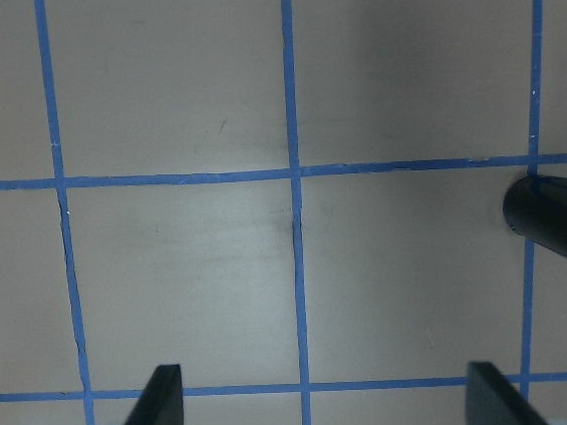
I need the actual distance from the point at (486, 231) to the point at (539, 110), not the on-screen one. 13.1 cm.
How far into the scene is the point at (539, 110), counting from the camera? 45.8 cm.
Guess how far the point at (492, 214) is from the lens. 47.8 cm.
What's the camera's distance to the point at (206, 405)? 52.0 cm.
